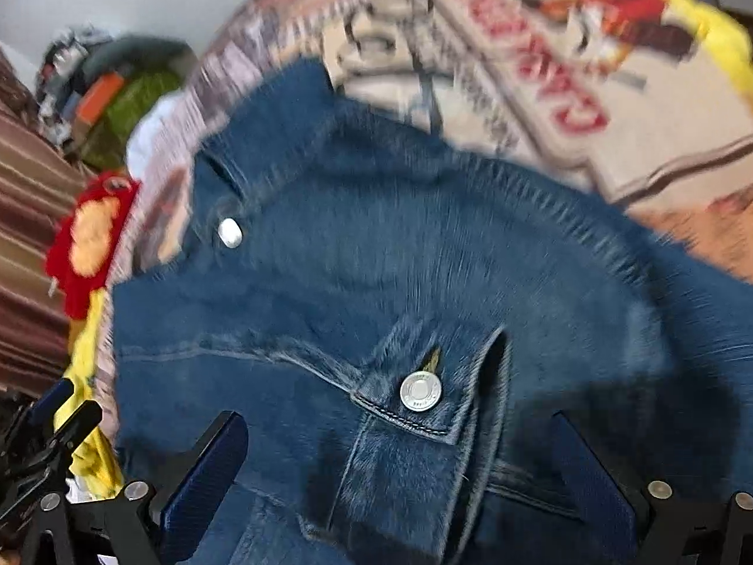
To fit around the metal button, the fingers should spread 0.019 m.
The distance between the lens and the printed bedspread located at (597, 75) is 0.179 m.
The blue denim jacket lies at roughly 0.183 m from the camera.
